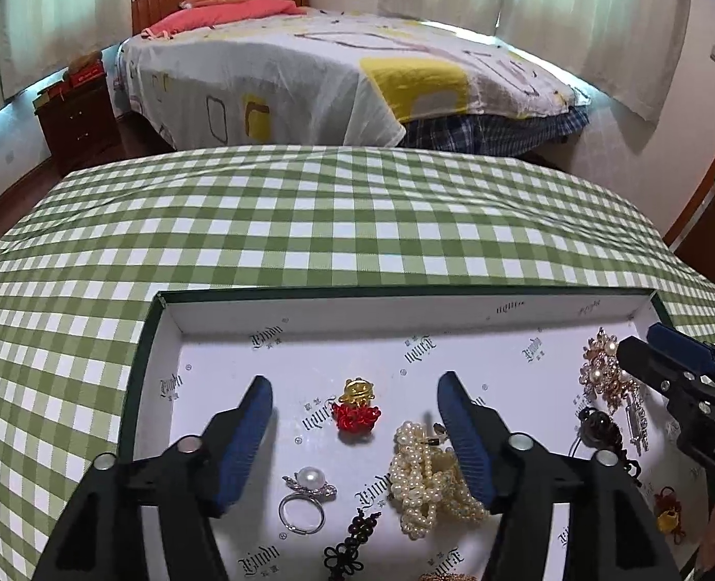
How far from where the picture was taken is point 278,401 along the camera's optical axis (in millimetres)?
134

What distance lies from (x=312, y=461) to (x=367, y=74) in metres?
0.368

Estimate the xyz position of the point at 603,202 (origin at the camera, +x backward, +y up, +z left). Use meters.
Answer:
(-0.340, 0.130, -0.352)

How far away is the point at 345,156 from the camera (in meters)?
0.287

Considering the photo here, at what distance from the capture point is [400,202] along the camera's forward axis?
0.233 meters

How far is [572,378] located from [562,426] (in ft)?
0.108

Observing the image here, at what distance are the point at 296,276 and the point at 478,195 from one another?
0.642 feet

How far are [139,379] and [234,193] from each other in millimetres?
168

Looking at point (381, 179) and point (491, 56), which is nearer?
point (381, 179)

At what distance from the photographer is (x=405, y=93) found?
13.61 inches

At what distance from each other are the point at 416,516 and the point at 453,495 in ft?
0.068

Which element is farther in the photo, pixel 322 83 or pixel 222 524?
pixel 322 83

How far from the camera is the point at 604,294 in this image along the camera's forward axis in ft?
0.529

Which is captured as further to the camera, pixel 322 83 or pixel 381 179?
pixel 322 83

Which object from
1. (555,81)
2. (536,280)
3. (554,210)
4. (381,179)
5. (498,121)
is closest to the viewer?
(536,280)

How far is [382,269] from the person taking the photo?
0.628ft

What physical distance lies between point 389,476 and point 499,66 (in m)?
1.000

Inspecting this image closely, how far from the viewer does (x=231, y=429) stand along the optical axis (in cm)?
8.1

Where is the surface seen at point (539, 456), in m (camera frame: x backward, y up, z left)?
(-0.064, -0.043, -0.048)

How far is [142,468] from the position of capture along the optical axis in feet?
0.203

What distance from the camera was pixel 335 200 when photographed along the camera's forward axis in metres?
0.230

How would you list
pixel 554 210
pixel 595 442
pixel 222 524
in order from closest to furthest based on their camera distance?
pixel 222 524, pixel 595 442, pixel 554 210

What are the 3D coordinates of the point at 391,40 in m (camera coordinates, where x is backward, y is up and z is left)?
(-0.505, 0.522, -0.070)
